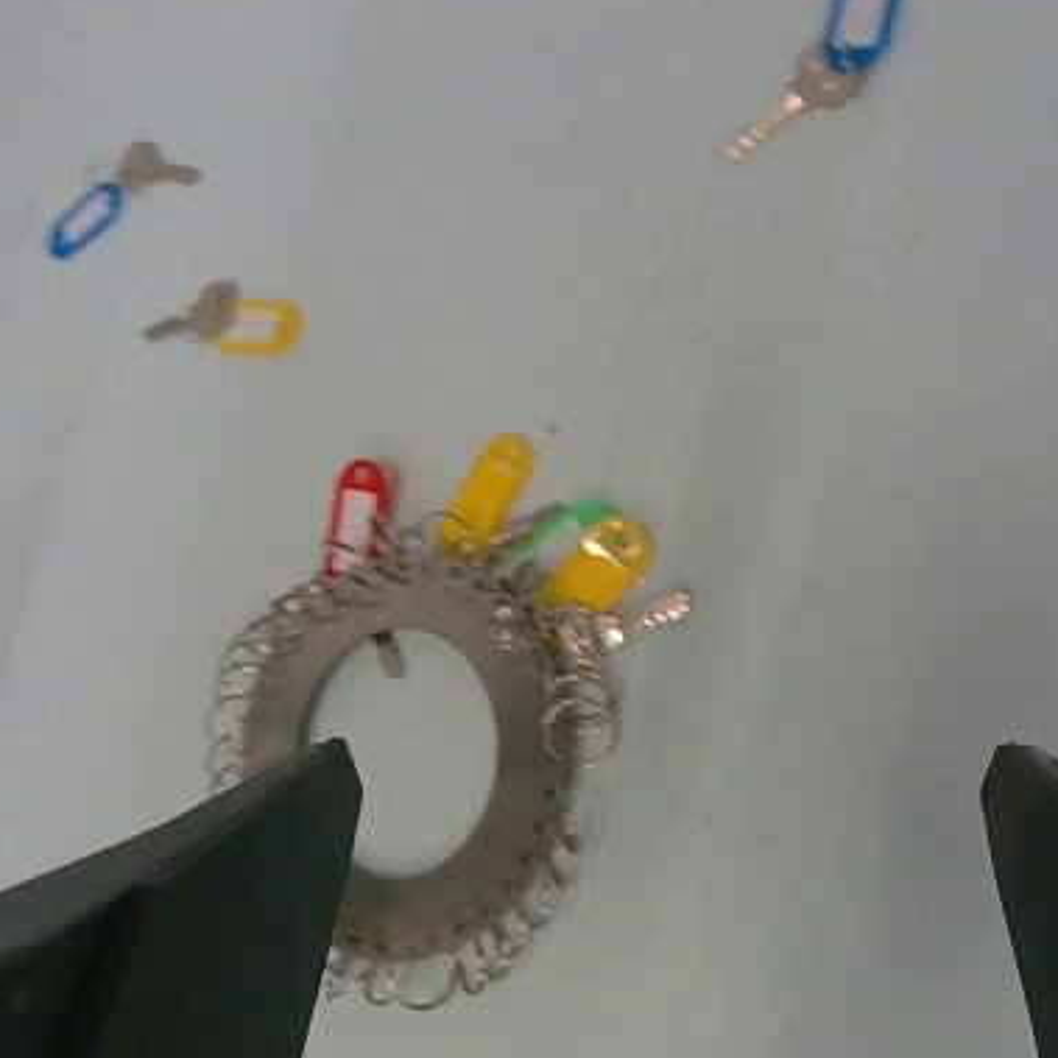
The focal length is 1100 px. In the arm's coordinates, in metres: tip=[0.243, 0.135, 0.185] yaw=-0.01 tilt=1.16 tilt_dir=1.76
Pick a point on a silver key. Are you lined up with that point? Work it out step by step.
Silver key: pixel (819, 87)
Going straight down, the gripper lands at: (938, 825)
Offset right in the image ~ -0.023 m
Offset up in the image ~ 0.240 m
Image right, in the arm's axes = (cos(yaw), sin(yaw)) = (cos(-0.01), sin(-0.01)) = (1.000, -0.010)
Image up, in the arm's axes = (-sin(yaw), cos(yaw)) = (0.010, 1.000)
Move = offset right * image right + offset up * image up = -0.023 * (1.000, -0.010) + 0.240 * (0.010, 1.000) = (-0.021, 0.240) m
New position = tip + move = (0.243, 0.135) + (-0.021, 0.240) = (0.222, 0.375) m
Distance to move = sqrt((-0.021)**2 + 0.240**2) = 0.241 m
Lined up (within 0.02 m)? 0.241 >= 0.02, so no
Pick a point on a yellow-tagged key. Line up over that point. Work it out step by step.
Yellow-tagged key: pixel (615, 556)
Going straight down, the gripper lands at: (938, 825)
Offset right in the image ~ -0.099 m
Offset up in the image ~ 0.089 m
Image right, in the arm's axes = (cos(yaw), sin(yaw)) = (cos(-0.01), sin(-0.01)) = (1.000, -0.010)
Image up, in the arm's axes = (-sin(yaw), cos(yaw)) = (0.010, 1.000)
Move = offset right * image right + offset up * image up = -0.099 * (1.000, -0.010) + 0.089 * (0.010, 1.000) = (-0.098, 0.090) m
New position = tip + move = (0.243, 0.135) + (-0.098, 0.090) = (0.145, 0.225) m
Distance to move = sqrt((-0.098)**2 + 0.090**2) = 0.133 m
Lined up already (within 0.02 m)? 0.133 >= 0.02, so no
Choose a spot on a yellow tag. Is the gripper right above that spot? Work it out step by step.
Yellow tag: pixel (266, 325)
Going straight down, the gripper lands at: (938, 825)
Offset right in the image ~ -0.259 m
Offset up in the image ~ 0.207 m
Image right, in the arm's axes = (cos(yaw), sin(yaw)) = (cos(-0.01), sin(-0.01)) = (1.000, -0.010)
Image up, in the arm's axes = (-sin(yaw), cos(yaw)) = (0.010, 1.000)
Move = offset right * image right + offset up * image up = -0.259 * (1.000, -0.010) + 0.207 * (0.010, 1.000) = (-0.257, 0.210) m
New position = tip + move = (0.243, 0.135) + (-0.257, 0.210) = (-0.014, 0.345) m
Distance to move = sqrt((-0.257)**2 + 0.210**2) = 0.332 m
Lined up (within 0.02 m)? 0.332 >= 0.02, so no
